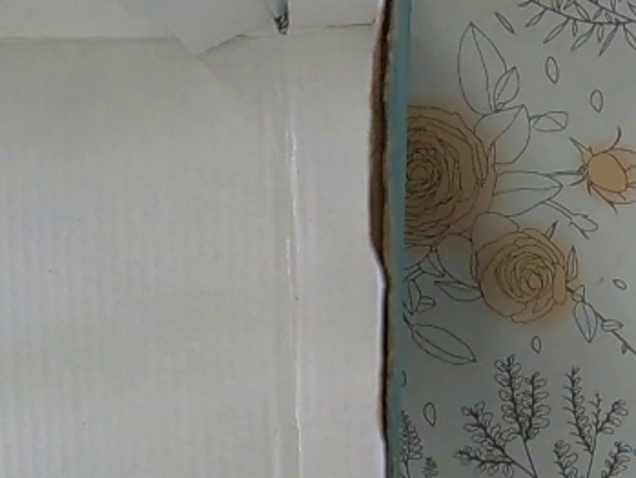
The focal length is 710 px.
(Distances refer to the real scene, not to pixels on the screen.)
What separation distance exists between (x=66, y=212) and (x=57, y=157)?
1.6 centimetres

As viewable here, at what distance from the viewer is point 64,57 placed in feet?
0.686

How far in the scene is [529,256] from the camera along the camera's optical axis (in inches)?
7.93

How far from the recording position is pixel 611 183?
0.200 m

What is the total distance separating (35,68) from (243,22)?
0.062m

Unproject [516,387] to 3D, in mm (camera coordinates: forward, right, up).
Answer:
(202, 58, -43)

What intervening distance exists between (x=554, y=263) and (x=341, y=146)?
0.229 ft

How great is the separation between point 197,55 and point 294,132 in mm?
35

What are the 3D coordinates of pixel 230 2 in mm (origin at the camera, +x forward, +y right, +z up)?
(182, -21, 58)

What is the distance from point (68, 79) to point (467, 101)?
4.44 inches

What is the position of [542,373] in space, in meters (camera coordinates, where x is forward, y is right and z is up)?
(0.201, 0.065, -0.039)

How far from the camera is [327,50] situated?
20.4cm

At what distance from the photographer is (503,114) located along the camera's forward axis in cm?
20.2

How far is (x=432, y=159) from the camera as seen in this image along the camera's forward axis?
7.97 inches

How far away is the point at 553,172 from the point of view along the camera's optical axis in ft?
0.659

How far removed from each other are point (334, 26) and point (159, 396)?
0.381 feet

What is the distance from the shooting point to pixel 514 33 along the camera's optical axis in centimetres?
20.1

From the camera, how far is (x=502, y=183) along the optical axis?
0.662 feet
